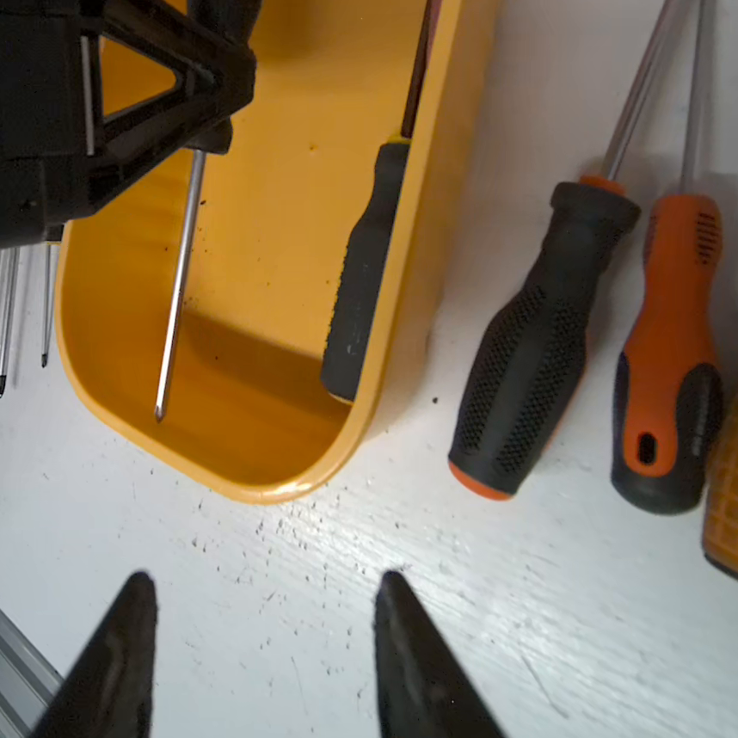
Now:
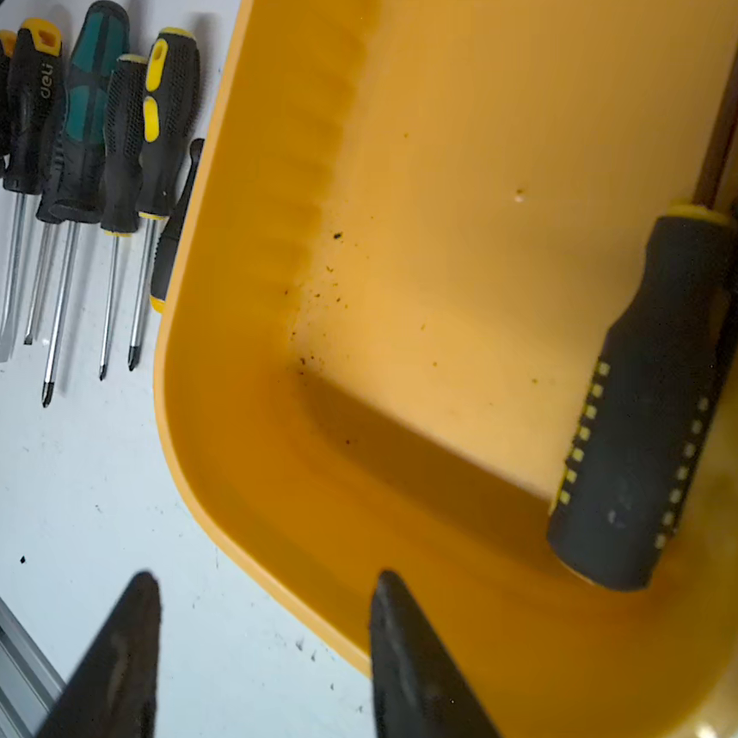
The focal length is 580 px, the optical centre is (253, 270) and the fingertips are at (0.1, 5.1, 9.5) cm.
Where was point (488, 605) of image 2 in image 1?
[299, 447]
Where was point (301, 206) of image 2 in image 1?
[172, 181]
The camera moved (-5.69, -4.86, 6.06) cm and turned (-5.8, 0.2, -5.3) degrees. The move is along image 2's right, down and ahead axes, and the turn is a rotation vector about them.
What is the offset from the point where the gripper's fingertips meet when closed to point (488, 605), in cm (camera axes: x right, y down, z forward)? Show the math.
Match in image 1: (299, 447)
Lens distortion: small
With the camera's turn undone = (299, 447) rotated by (5.8, -0.2, 5.3) degrees = (282, 388)
Parallax in y = 388 - 605 = -217 px
Pixels from centre = 388 - 270 = 118 px
Depth = (focal length · move down - pixels from centre · move ahead) / parallax = (580 · (-4.86) - 118 · 6.06) / (-217) = (-2818.8 - 715.08) / (-217) = -3533.88 / (-217) = 16.3 cm
Right of the camera ≈ 6.6 cm
Down from the camera ≈ 8.8 cm
From the fingertips = (right, down, depth) - fingertips = (6.6, 8.8, 16.3) - (0.1, 5.1, 9.5) = (6.5, 3.7, 6.8) cm
Between the fingers? no
